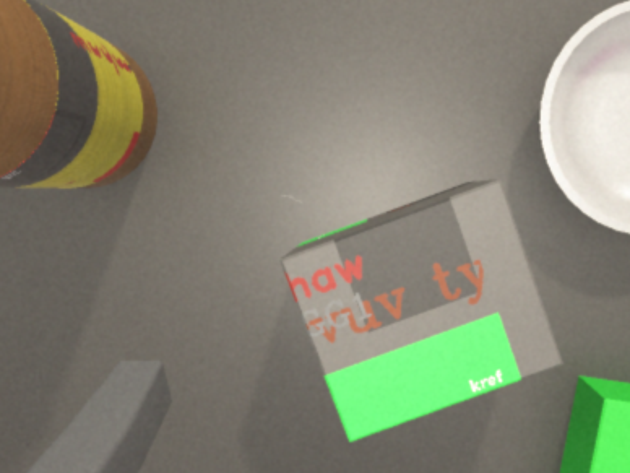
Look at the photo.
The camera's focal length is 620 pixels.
<question>Which is nearer to the camera, would you say: point (494, 54) or point (478, 355)?
(A) point (478, 355)
(B) point (494, 54)</question>
<answer>A</answer>
<question>Estimate, in the real 3D scene, the distance from the box at (421, 308) to point (172, 47).
(A) 5.3 inches
(B) 2.1 inches
(C) 8.3 inches
(D) 3.4 inches</question>
<answer>A</answer>
<question>Give me the depth of the box at (421, 308).
(A) 4.0 inches
(B) 2.3 inches
(C) 6.8 inches</question>
<answer>C</answer>
<question>Estimate the camera's range to point (395, 161).
(A) 19.0 inches
(B) 9.1 inches
(C) 4.4 inches
(D) 39.7 inches</question>
<answer>B</answer>
